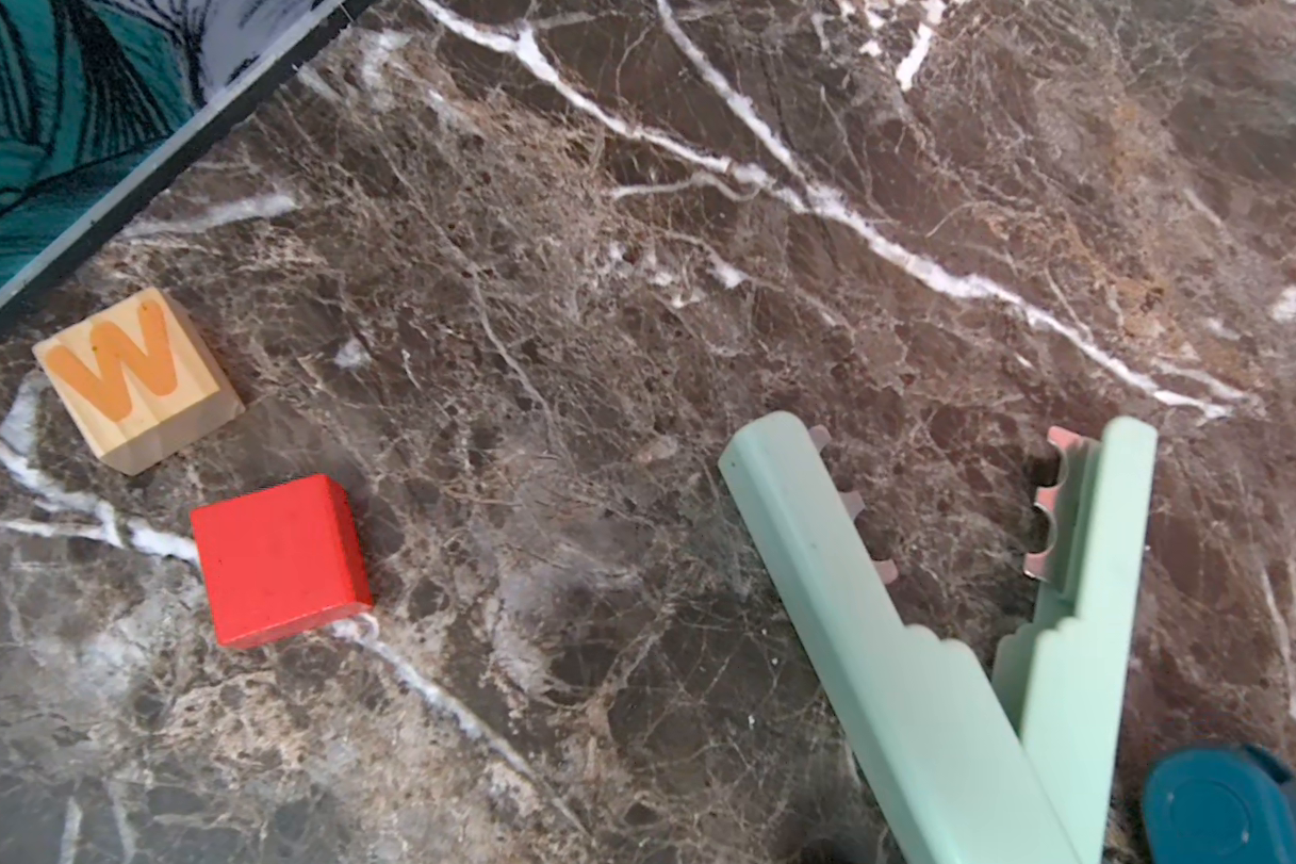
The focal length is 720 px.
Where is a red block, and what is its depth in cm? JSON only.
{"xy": [282, 563], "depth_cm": 16.2}
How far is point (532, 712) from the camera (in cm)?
17.8
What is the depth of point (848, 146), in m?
0.226
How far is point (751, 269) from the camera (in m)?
0.213
